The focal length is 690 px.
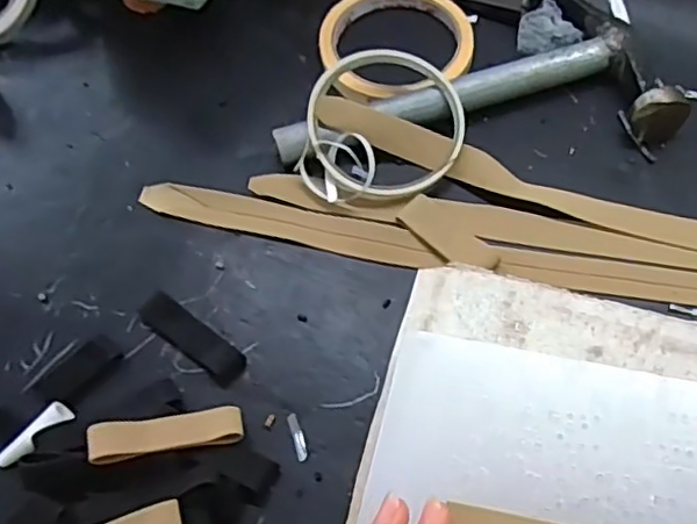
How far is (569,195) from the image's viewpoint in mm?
374

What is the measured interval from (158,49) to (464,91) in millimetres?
198

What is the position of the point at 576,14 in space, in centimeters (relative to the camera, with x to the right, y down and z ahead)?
(14.7, -15.9, 43.0)

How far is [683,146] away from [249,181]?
0.254 metres

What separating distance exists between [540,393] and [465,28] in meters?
0.256

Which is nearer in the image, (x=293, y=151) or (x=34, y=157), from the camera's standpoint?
(x=293, y=151)

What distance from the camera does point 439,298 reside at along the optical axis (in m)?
0.329

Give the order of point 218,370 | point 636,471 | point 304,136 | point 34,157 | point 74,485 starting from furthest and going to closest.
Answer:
point 34,157
point 304,136
point 218,370
point 74,485
point 636,471

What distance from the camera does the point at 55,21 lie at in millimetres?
486

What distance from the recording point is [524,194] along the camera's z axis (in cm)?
37.8

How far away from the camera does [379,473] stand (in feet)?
0.890

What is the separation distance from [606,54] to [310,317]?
23.7 centimetres

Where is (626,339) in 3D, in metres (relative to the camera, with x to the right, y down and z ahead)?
(0.132, 0.037, 0.306)

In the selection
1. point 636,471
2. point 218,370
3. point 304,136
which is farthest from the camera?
point 304,136

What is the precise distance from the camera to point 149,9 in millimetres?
476

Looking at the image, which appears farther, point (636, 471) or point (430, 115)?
point (430, 115)

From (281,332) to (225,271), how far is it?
0.047 m

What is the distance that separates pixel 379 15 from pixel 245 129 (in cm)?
12.2

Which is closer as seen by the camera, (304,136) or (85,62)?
(304,136)

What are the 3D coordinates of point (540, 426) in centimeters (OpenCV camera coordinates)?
(8.0, 6.8, 27.2)

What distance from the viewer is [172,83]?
451 mm

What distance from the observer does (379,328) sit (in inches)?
13.95

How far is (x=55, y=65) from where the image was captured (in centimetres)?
46.7
